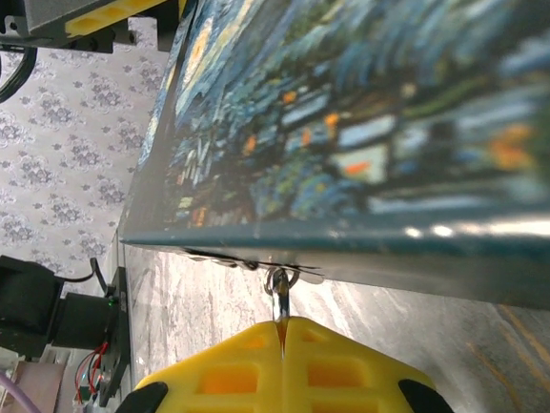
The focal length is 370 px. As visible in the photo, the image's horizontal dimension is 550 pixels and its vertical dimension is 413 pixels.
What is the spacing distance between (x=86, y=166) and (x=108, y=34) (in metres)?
0.552

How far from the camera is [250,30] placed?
80 millimetres

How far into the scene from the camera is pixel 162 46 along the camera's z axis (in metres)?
0.233

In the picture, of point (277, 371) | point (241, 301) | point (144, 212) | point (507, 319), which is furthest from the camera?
point (241, 301)

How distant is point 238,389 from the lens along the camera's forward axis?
7.4 centimetres

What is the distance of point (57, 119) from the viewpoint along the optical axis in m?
0.640

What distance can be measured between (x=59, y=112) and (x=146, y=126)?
14.4 cm

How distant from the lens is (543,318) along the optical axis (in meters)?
0.082

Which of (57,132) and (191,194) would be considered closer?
(191,194)

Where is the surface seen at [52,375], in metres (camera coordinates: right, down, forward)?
(-0.440, 0.335, 0.741)

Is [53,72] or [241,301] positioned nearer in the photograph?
[241,301]

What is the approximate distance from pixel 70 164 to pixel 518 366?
2.409ft

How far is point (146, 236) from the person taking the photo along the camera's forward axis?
3.92 inches

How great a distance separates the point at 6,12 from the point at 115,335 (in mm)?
360

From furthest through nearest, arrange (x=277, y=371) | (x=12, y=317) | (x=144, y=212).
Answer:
(x=12, y=317) > (x=144, y=212) > (x=277, y=371)

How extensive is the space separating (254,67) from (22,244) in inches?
30.48

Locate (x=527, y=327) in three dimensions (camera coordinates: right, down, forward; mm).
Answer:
(57, 28, 84)

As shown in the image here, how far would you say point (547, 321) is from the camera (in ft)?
0.265

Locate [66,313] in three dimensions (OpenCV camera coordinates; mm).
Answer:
(-235, 120, 420)

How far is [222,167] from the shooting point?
2.77 inches

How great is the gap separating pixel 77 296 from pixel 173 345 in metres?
0.230

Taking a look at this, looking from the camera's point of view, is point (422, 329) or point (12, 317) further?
point (12, 317)

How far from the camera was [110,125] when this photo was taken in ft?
2.214
